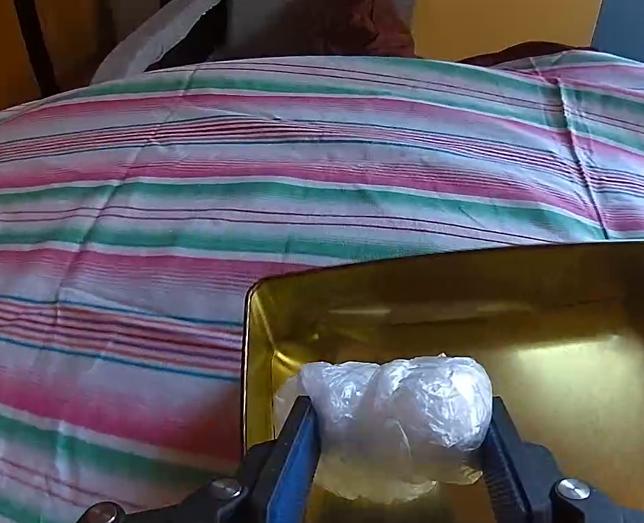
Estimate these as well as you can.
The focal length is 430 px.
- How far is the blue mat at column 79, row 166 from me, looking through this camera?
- Not in frame
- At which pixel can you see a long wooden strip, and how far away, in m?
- Not visible
- Can the camera see the striped cloth right now?
- Yes
- distance camera the surface at column 492, row 413
- Approximately 0.104 m
- Estimate the distance from the camera to the surface at column 332, row 355.
- Approximately 0.200 m
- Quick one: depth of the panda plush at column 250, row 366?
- Panda plush not found
